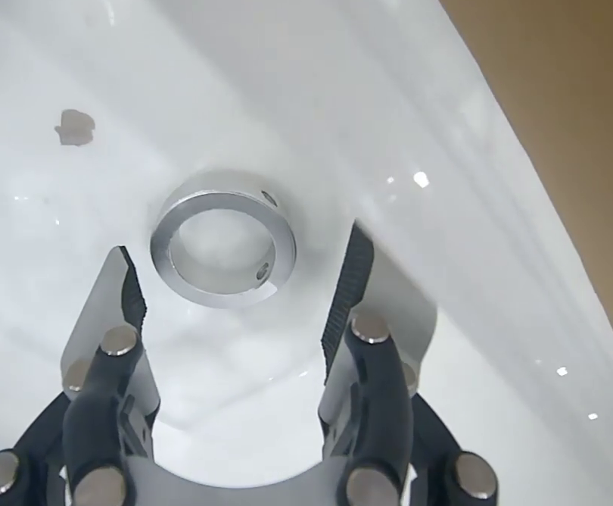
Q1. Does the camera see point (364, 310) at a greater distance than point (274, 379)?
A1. no

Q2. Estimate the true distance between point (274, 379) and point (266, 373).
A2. Just about 0.7 cm.

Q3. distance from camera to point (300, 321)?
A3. Its depth is about 17.8 cm.

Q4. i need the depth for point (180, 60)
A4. Approximately 10.5 cm.

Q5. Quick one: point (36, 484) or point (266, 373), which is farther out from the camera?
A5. Point (266, 373) sits farther back.

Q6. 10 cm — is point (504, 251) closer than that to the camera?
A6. no

